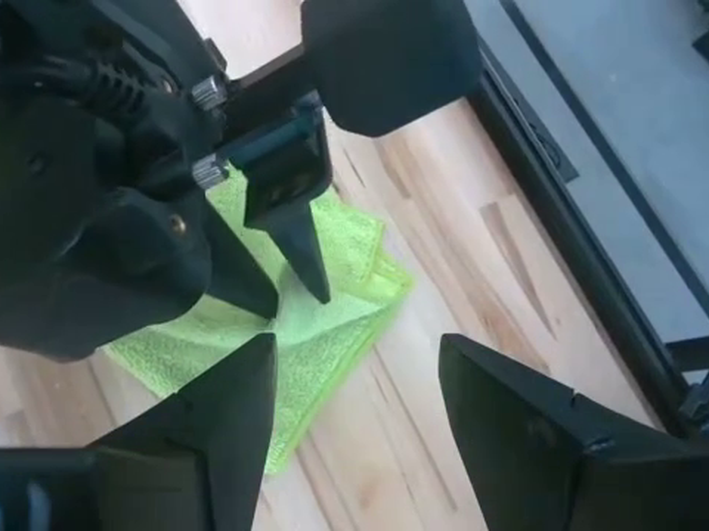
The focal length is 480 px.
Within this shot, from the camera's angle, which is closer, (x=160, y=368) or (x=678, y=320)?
(x=160, y=368)

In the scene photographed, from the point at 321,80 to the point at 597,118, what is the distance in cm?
203.2

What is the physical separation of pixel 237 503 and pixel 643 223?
1.981 m

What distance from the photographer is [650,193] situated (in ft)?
5.986

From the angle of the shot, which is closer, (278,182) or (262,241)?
(278,182)

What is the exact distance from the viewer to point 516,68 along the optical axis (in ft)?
5.924

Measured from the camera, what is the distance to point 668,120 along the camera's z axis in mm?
2024

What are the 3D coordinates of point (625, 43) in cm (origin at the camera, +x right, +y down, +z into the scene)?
(113.6, -93.7, 211.3)

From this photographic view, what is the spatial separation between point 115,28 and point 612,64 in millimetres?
2329

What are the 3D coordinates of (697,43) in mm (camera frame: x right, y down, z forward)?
(1544, -1004, 2295)

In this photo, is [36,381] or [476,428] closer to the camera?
[476,428]

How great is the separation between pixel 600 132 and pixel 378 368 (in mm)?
1875

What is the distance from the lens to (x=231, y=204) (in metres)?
0.282

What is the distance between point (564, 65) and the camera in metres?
1.911

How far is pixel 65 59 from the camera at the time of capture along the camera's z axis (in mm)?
105

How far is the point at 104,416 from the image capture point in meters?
0.230

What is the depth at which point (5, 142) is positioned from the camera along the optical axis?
10.5 centimetres
